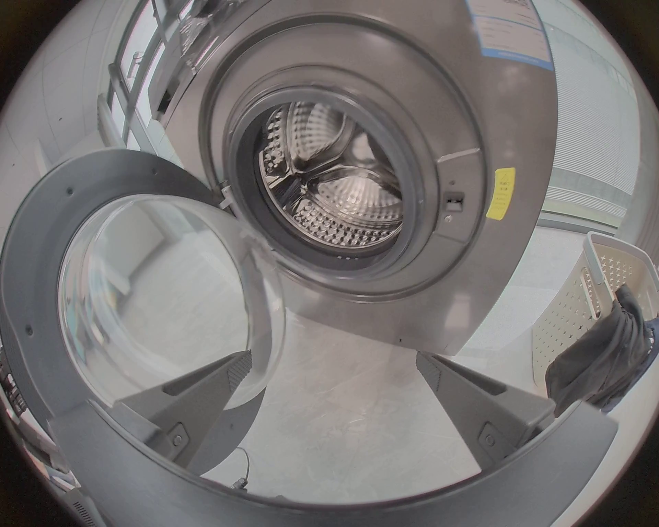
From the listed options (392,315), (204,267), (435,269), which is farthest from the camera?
(204,267)

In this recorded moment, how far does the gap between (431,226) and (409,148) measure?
0.093 metres

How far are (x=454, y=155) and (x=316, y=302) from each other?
0.445 m

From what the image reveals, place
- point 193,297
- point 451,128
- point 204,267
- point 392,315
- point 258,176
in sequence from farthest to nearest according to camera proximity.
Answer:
point 204,267 → point 193,297 → point 392,315 → point 258,176 → point 451,128

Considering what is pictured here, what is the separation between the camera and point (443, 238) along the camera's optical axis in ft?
0.636

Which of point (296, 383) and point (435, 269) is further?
point (296, 383)

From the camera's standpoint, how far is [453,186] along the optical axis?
147 millimetres

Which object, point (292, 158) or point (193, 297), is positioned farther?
point (193, 297)

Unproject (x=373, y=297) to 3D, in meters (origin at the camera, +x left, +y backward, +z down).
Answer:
(-0.086, -0.347, 0.068)

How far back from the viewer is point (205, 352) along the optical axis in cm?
68.3

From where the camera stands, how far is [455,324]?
294 mm

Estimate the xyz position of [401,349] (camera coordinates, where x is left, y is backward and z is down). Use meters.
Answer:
(-0.215, -0.483, 0.260)

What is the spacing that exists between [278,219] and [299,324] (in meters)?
0.432

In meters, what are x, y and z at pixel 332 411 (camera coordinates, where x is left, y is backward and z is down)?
(-0.007, -0.412, 0.415)

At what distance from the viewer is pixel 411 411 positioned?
0.353 m

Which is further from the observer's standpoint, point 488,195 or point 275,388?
point 275,388

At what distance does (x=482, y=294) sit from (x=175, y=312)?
1.535 metres

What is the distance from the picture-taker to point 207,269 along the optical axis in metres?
1.204

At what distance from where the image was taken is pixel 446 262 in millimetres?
213

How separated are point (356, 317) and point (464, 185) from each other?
0.382 metres

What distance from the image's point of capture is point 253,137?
0.230 metres

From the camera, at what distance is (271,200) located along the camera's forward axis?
0.375 metres

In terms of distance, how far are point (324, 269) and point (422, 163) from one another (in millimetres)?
261
